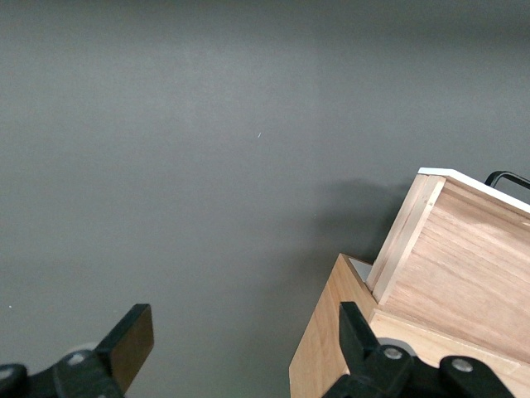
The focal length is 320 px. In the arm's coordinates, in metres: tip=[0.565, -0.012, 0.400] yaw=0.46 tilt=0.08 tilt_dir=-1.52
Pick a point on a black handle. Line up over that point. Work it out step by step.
Black handle: at (495, 176)
Going straight down, the gripper lands at: (269, 200)
Offset right in the image ≈ 0.296 m
Offset up in the image ≈ 0.050 m
Image right, in the arm's axes = (cos(yaw), sin(yaw)) = (cos(0.46), sin(0.46)) = (0.896, 0.444)
Image up, in the arm's axes = (-sin(yaw), cos(yaw)) = (-0.444, 0.896)
Move = offset right × image right + offset up × image up = 0.296 × (0.896, 0.444) + 0.050 × (-0.444, 0.896) = (0.243, 0.176) m
New position = tip + move = (0.565, -0.012) + (0.243, 0.176) = (0.808, 0.164) m
Length of the move = √(0.243² + 0.176²) = 0.300 m
Lined up before the move (within 0.02 m)? 0.300 ≥ 0.02, so no
